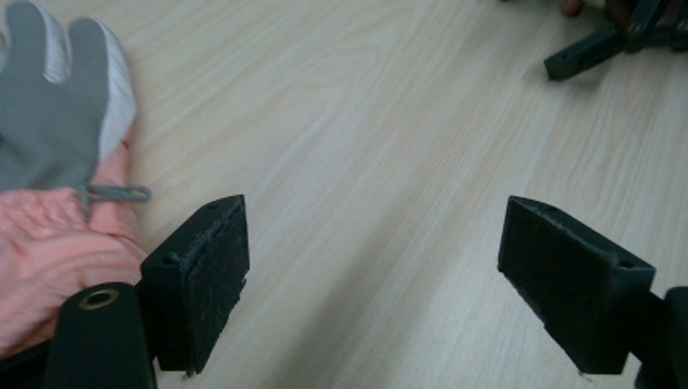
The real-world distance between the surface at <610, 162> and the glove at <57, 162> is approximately 292 mm.
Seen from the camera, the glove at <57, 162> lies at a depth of 142 mm.
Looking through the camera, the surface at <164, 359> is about 68 mm away.
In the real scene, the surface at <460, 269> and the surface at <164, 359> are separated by 141 mm, point to point.
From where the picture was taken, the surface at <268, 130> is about 202 mm away.
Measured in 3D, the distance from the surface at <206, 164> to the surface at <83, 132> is 55 mm.
